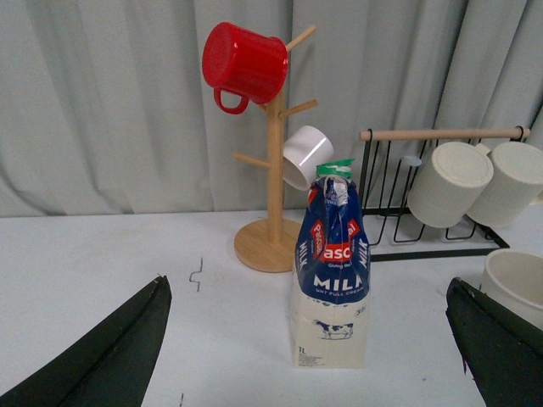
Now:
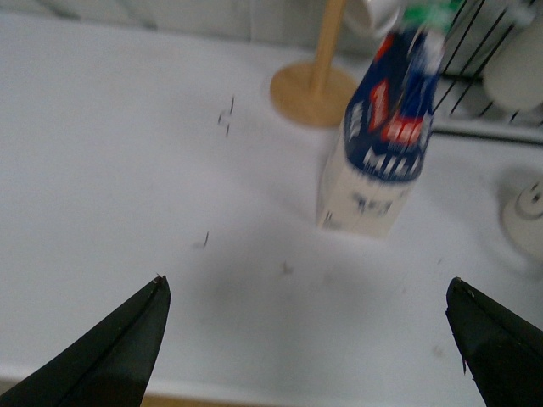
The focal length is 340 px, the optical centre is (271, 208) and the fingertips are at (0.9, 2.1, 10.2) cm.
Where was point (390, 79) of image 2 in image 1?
[321, 218]
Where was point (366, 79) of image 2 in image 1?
[305, 222]
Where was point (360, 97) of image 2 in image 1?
[304, 237]
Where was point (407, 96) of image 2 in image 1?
[330, 227]
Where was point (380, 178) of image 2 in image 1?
[332, 302]
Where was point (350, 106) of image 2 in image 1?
[298, 246]
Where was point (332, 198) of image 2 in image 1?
[299, 332]
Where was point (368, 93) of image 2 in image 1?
[309, 233]
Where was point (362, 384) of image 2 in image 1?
out of view
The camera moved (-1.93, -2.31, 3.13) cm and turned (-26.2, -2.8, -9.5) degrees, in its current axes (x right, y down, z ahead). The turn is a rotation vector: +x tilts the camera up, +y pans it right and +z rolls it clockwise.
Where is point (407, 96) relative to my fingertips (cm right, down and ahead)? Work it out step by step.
Match in image 1: (330, 227)
Lens distortion: small
Without the rotation = (330, 227) rotated by (26.2, 2.8, 9.5) degrees = (362, 76)
Parallax in x = 362 - 407 = -45 px
Pixels from centre = 362 - 271 = 91 px
Depth = (focal length * move right - pixels from centre * move ahead) / parallax = (340 * (-1.93) - 91 * 3.13) / (-45) = (-656.2 - 284.83) / (-45) = -941.03 / (-45) = 20.9 cm
Right of the camera = (x - centre x) * depth / focal length = (407 - 271) * 20.9 / 340 = 8.4 cm
Down from the camera = (y - centre y) * depth / focal length = (96 - 208) * 20.9 / 340 = -6.9 cm
Offset = (right, down, depth) - fingertips = (8.4, -6.9, 20.9) - (0.9, 2.1, 10.2) = (7.5, -9.0, 10.7) cm
Is that point where the fingertips would close? no
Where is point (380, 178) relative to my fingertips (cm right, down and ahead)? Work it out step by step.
Match in image 1: (332, 302)
Lens distortion: small
Without the rotation = (332, 302) rotated by (26.2, 2.8, 9.5) degrees = (345, 154)
Parallax in x = 345 - 380 = -35 px
Pixels from centre = 345 - 271 = 74 px
Depth = (focal length * move right - pixels from centre * move ahead) / parallax = (340 * (-1.93) - 74 * 3.13) / (-35) = (-656.2 - 231.62) / (-35) = -887.82 / (-35) = 25.4 cm
Right of the camera = (x - centre x) * depth / focal length = (380 - 271) * 25.4 / 340 = 8.1 cm
Down from the camera = (y - centre y) * depth / focal length = (178 - 208) * 25.4 / 340 = -2.2 cm
Offset = (right, down, depth) - fingertips = (8.1, -2.2, 25.4) - (0.9, 2.1, 10.2) = (7.2, -4.3, 15.2) cm
Is that point where the fingertips would close? no
